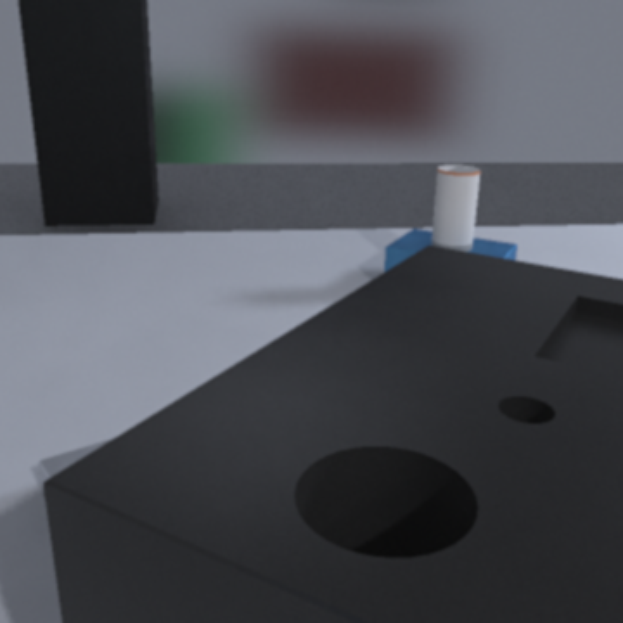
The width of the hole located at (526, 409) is 1.0 centimetres.
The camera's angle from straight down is 68 deg.
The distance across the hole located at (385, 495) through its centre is 2.5 centimetres.
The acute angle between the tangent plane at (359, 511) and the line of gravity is 0 deg.
